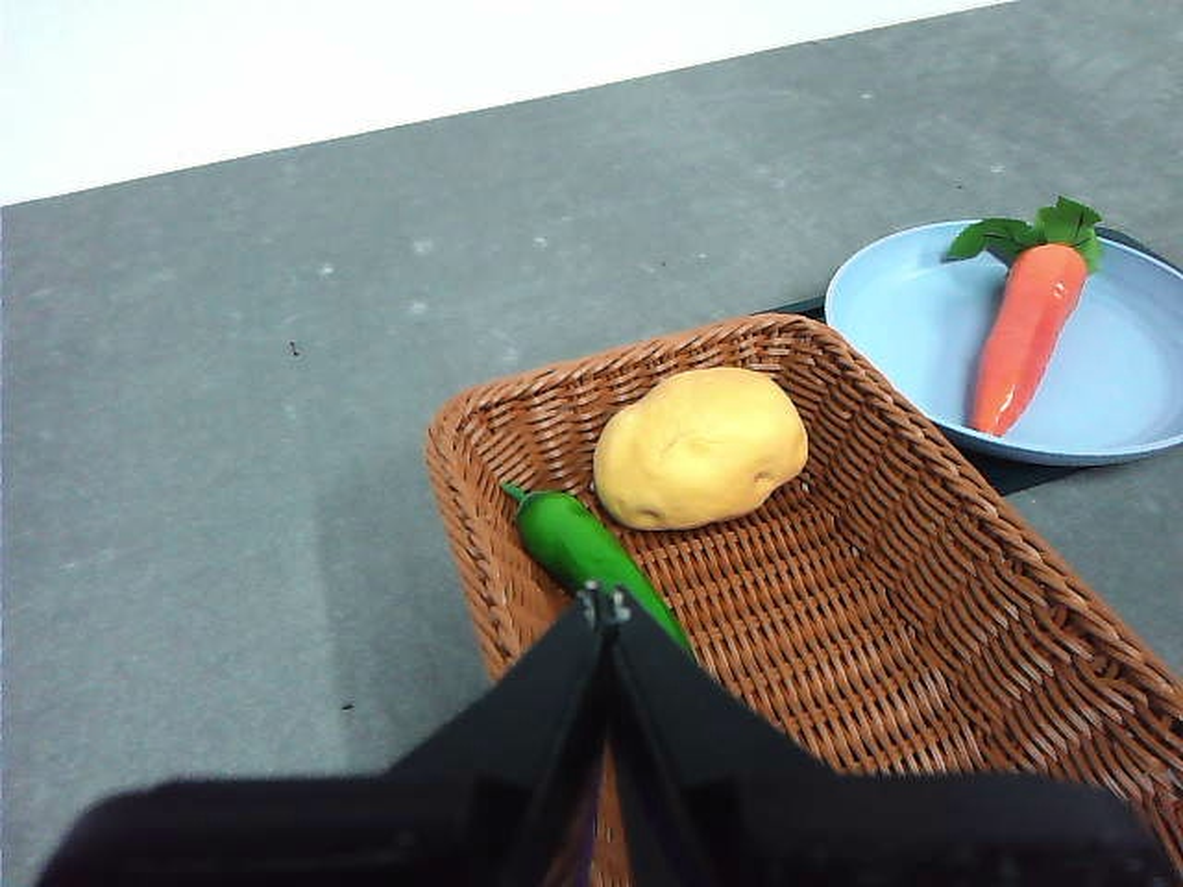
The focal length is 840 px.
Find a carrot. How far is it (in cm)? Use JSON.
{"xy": [1054, 254], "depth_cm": 45.7}
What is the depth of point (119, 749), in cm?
32.5
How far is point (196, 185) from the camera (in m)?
0.656
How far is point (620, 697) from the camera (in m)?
0.106
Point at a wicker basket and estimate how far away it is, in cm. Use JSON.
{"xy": [884, 610], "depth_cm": 33.8}
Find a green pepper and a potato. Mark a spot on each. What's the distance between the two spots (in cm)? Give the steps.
Green pepper: pixel (577, 549), depth ≈ 33.0 cm
Potato: pixel (692, 457), depth ≈ 33.2 cm
Difference in the image plane ≈ 5.8 cm
Depth difference = 33.2 - 33.0 = 0.2 cm
Straight-line distance = √(difference in the image plane² + depth difference²) = √(5.8² + 0.2²) = 5.8 cm
